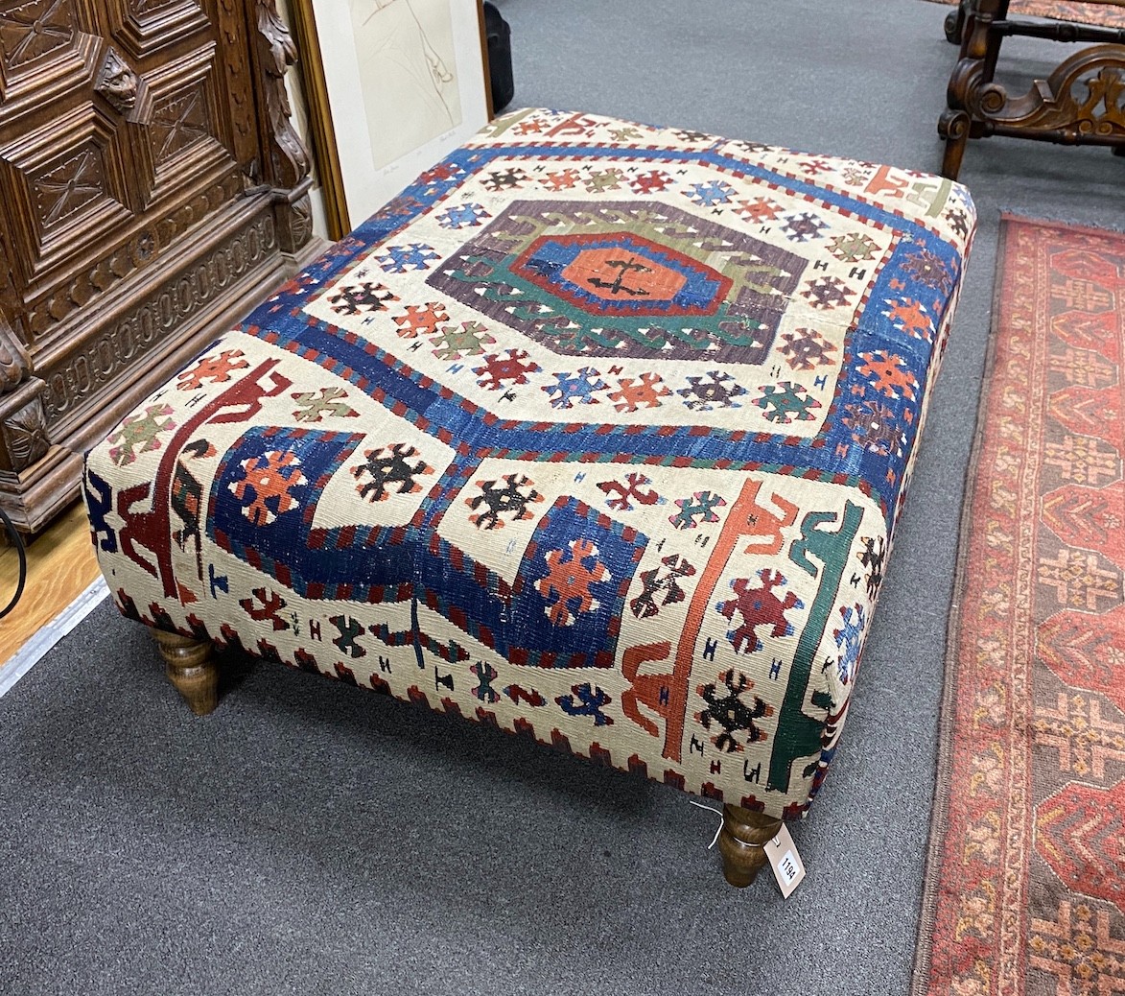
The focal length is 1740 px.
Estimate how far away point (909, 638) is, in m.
2.29
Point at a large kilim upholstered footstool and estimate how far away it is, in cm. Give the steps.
Pixel: (564, 455)
Opposite edges: (98, 549), (935, 373)
Span in the image = √((935 − 98)² + (549 − 373)²) = 855 px
Real span ≈ 97.9 cm
Depth = focal length × real span / span in the image = 1740 × 97.9 / 855 = 199.2 cm
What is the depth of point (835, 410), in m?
2.03
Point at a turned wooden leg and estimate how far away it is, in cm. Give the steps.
Pixel: (190, 670)
Opposite edges: (162, 629), (213, 709)
Span in the image = √((213 − 162)² + (709 − 629)²) = 95 px
Real span ≈ 11.6 cm
Depth = focal length × real span / span in the image = 1740 × 11.6 / 95 = 212.5 cm
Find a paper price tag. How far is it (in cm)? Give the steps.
Pixel: (785, 863)
Opposite edges: (782, 824), (791, 893)
Span in the image = √((791 − 782)² + (893 − 824)²) = 70 px
Real span ≈ 8.0 cm
Depth = focal length × real span / span in the image = 1740 × 8.0 / 70 = 198.9 cm
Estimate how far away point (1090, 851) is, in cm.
201.8
